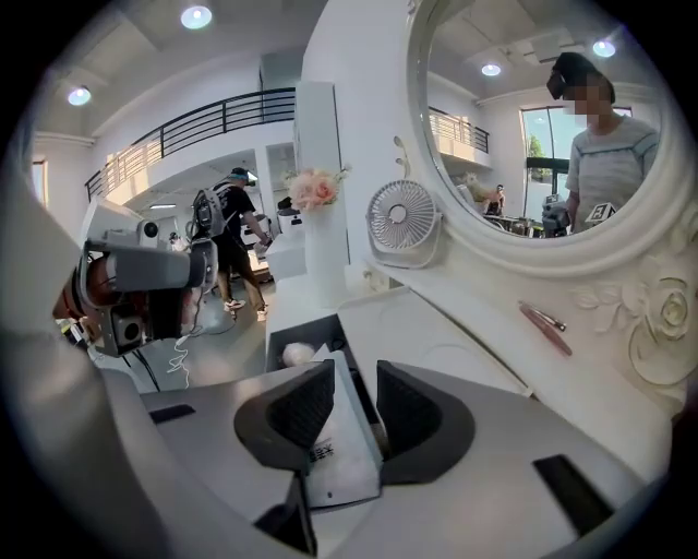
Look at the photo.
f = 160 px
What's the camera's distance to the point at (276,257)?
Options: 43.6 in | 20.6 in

43.6 in

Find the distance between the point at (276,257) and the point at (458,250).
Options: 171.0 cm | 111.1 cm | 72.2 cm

111.1 cm

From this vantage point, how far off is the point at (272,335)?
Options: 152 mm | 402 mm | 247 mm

247 mm

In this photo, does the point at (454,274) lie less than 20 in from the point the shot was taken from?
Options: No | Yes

Yes

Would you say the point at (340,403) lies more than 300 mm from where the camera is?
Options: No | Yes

No

